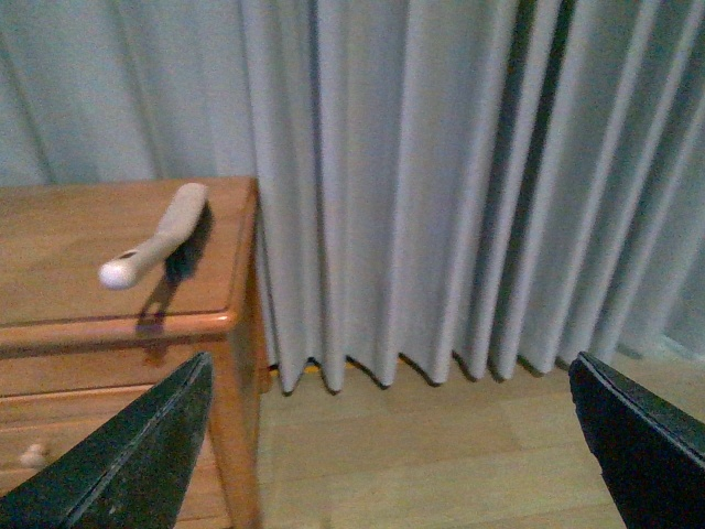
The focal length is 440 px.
How far across, left or right, is the brush handle from the jaws? Reply in plain English. For the fingers to line up with the brush handle, the hand should shift 21 centimeters to the left.
Which way, and how far, should the hand shift sideways to be centered on the wooden nightstand? Reply in plain English. Laterally, the wooden nightstand lies away from the gripper tips by 28 centimeters to the left.
By how much should the gripper move forward to bring its tips level with the wooden nightstand? Reply in plain English. Along the tool axis, the wooden nightstand sits beyond the tool tip by 27 centimeters.
how much further does the gripper need to advance to be level with the brush handle
Reply in plain English. Projected onto the approach axis, the distance from the fingertips to the brush handle comes to 25 centimeters.
